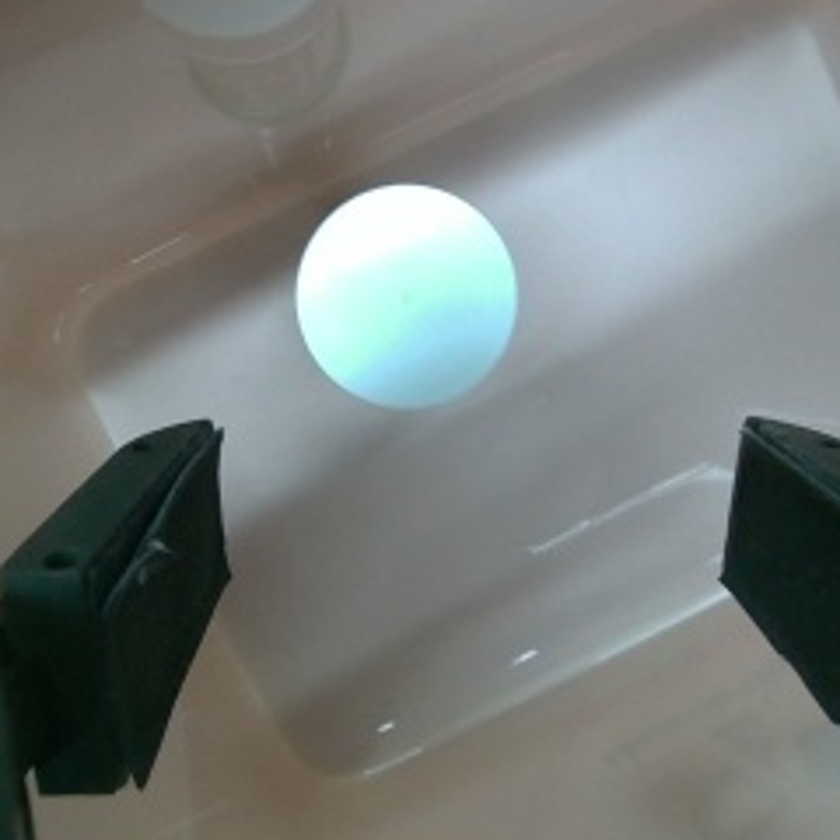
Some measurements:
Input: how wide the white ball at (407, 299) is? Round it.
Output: 4 centimeters.
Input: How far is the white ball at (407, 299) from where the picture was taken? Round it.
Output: 13 centimeters.
